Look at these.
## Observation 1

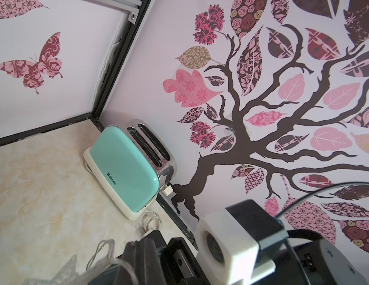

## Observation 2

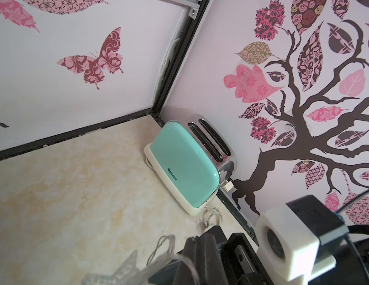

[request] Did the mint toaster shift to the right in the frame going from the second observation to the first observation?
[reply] No
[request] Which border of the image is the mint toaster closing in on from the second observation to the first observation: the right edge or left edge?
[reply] Left edge
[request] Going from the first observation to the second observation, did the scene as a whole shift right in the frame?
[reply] Yes
